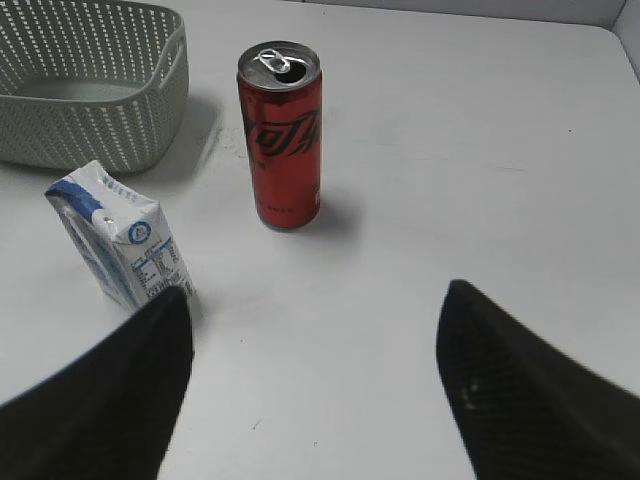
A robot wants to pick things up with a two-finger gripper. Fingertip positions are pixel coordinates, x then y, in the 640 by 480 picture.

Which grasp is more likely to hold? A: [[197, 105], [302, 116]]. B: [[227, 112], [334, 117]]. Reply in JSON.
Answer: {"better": "B", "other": "finger_hits_object"}

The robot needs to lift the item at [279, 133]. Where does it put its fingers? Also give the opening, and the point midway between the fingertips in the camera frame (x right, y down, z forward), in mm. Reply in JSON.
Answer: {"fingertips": [[225, 104], [337, 99]], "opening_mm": 74, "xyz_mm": [-27, -80, 327]}

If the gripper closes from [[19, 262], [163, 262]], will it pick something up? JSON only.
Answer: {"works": false, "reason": "slips"}

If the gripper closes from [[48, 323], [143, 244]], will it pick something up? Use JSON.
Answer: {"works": false, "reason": "finger_hits_object"}

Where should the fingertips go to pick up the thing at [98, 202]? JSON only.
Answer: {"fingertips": [[73, 268], [156, 198]]}

